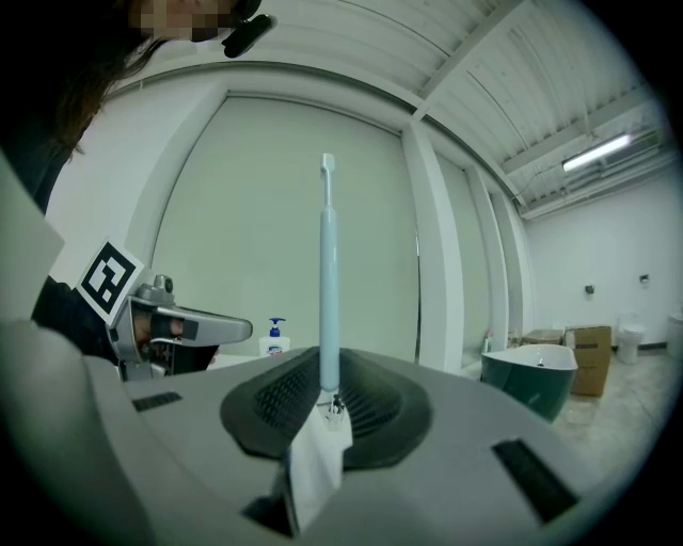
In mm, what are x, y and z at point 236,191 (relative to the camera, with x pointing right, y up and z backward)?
(-508, 404, -685)

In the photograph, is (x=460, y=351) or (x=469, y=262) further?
(x=469, y=262)

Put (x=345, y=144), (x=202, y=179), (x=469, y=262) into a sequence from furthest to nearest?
(x=469, y=262) → (x=345, y=144) → (x=202, y=179)

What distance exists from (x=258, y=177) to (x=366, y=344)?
107.2 cm

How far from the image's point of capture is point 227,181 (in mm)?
673

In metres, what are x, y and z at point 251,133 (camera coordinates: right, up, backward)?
(-0.525, 0.844, -0.736)

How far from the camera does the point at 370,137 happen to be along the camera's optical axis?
1.037 m

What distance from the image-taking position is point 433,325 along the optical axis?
2.840ft

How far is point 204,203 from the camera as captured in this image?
0.625 metres

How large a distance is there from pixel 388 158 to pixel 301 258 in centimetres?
103.3

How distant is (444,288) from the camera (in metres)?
0.830

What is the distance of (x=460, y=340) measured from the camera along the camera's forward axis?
2.661ft

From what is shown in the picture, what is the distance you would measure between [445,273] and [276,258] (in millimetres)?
916

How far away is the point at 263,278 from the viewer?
2.274 ft

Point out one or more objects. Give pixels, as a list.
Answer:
- toothbrush (328, 287)

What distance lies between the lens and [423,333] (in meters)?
0.928

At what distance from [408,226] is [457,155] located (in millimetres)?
1254

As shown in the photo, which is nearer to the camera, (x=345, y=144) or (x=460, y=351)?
(x=460, y=351)
